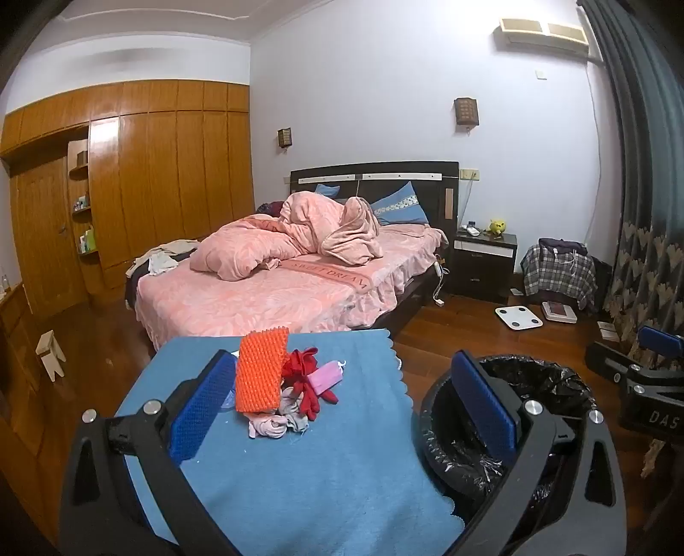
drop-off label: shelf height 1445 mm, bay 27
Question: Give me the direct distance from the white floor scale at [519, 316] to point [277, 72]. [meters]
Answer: 3.84

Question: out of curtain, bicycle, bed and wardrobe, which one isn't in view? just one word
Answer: bicycle

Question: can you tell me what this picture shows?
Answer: it's a bedroom with a messy bed in pink bedding, wooden wardrobes along the wall, and a gripper in front of a blue-covered table with a small pile of stuff on it.

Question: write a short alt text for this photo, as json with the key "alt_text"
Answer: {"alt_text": "bedroom with an unmade pink bed, a blue-covered table holding a small pile of items, and a bin lined with a black bag"}

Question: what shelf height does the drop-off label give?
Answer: the label gives a shelf height of 1445 mm.

